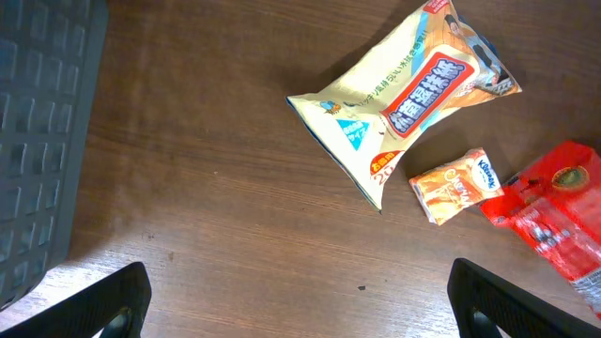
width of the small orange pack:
4.6 cm
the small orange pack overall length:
7.4 cm
